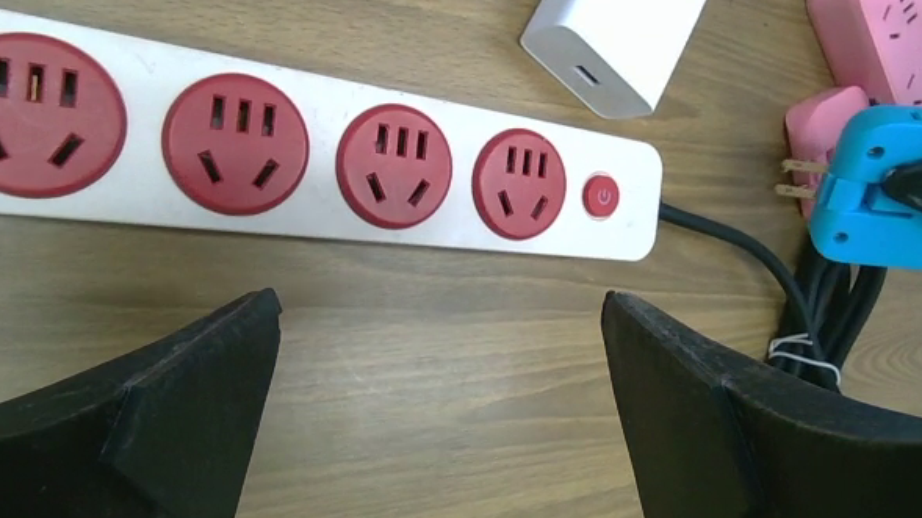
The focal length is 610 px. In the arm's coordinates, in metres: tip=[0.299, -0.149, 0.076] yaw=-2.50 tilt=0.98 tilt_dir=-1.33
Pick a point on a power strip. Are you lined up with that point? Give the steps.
Power strip: pixel (307, 100)
Going straight down, the gripper lands at: (349, 282)
Offset right in the picture ≈ -0.023 m
Offset up in the picture ≈ 0.053 m
Picture right, in the arm's axes = (cos(yaw), sin(yaw)) = (cos(-2.50), sin(-2.50)) = (-0.801, -0.598)
Picture up, in the arm's axes = (-sin(yaw), cos(yaw)) = (0.598, -0.801)
Move = offset right × picture right + offset up × picture up = -0.023 × (-0.801, -0.598) + 0.053 × (0.598, -0.801) = (0.050, -0.029) m
New position = tip + move = (0.299, -0.149) + (0.050, -0.029) = (0.349, -0.178) m
Distance to move = √(0.050² + (-0.029)²) = 0.058 m
Lined up (within 0.02 m)? 0.058 ≥ 0.02, so no
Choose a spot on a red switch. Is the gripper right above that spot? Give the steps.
Red switch: pixel (601, 196)
Going straight down, the gripper lands at: (349, 282)
Offset right in the picture ≈ 0.082 m
Offset up in the picture ≈ 0.028 m
Picture right, in the arm's axes = (cos(yaw), sin(yaw)) = (cos(-2.50), sin(-2.50)) = (-0.801, -0.598)
Picture up, in the arm's axes = (-sin(yaw), cos(yaw)) = (0.598, -0.801)
Move = offset right × picture right + offset up × picture up = 0.082 × (-0.801, -0.598) + 0.028 × (0.598, -0.801) = (-0.049, -0.071) m
New position = tip + move = (0.299, -0.149) + (-0.049, -0.071) = (0.250, -0.220) m
Distance to move = √((-0.049)² + (-0.071)²) = 0.086 m
Lined up (within 0.02 m)? 0.086 ≥ 0.02, so no
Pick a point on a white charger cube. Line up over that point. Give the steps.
White charger cube: pixel (614, 13)
Going straight down, the gripper lands at: (349, 282)
Offset right in the picture ≈ 0.086 m
Offset up in the picture ≈ 0.093 m
Picture right, in the arm's axes = (cos(yaw), sin(yaw)) = (cos(-2.50), sin(-2.50)) = (-0.801, -0.598)
Picture up, in the arm's axes = (-sin(yaw), cos(yaw)) = (0.598, -0.801)
Move = offset right × picture right + offset up × picture up = 0.086 × (-0.801, -0.598) + 0.093 × (0.598, -0.801) = (-0.013, -0.126) m
New position = tip + move = (0.299, -0.149) + (-0.013, -0.126) = (0.286, -0.275) m
Distance to move = √((-0.013)² + (-0.126)²) = 0.127 m
Lined up before moving (within 0.02 m)? 0.127 ≥ 0.02, so no
